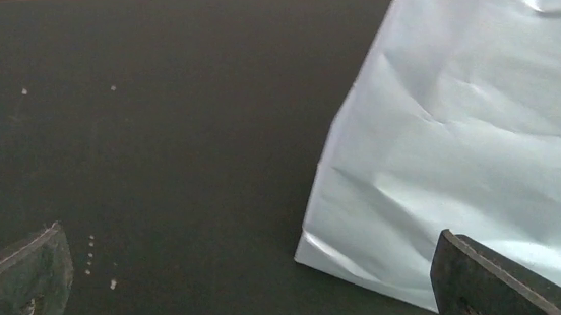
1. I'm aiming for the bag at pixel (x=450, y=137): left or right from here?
right
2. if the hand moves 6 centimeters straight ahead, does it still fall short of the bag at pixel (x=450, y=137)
no
